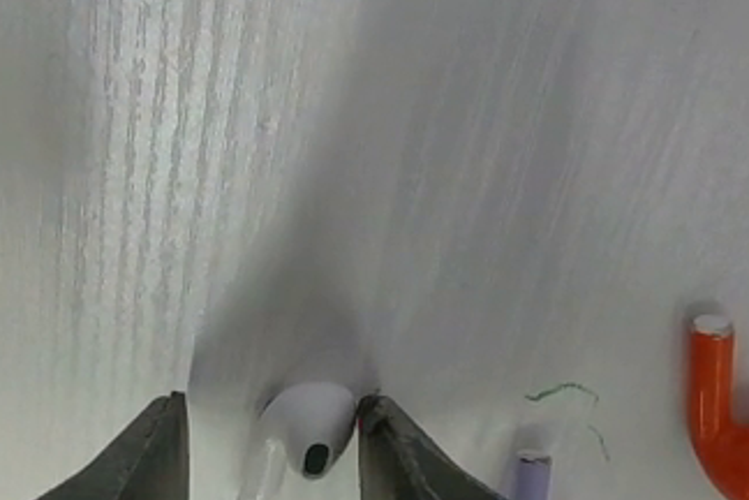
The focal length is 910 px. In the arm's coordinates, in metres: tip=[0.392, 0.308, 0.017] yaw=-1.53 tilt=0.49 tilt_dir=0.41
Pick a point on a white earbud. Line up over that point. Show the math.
White earbud: at (301, 429)
Going straight down, the gripper lands at: (274, 408)
Offset right in the picture ≈ 0.005 m
Offset up in the picture ≈ -0.003 m
Picture right, in the arm's axes = (cos(yaw), sin(yaw)) = (cos(-1.53), sin(-1.53)) = (0.041, -0.999)
Picture up, in the arm's axes = (-sin(yaw), cos(yaw)) = (0.999, 0.041)
Move = offset right × picture right + offset up × picture up = 0.005 × (0.041, -0.999) + (-0.003) × (0.999, 0.041) = (-0.003, -0.005) m
Target = tip + move = (0.392, 0.308) + (-0.003, -0.005) = (0.389, 0.303) m
Distance to move = √((-0.003)² + (-0.005)²) = 0.006 m
Lined up before moving (within 0.02 m)? 0.006 < 0.02, so yes
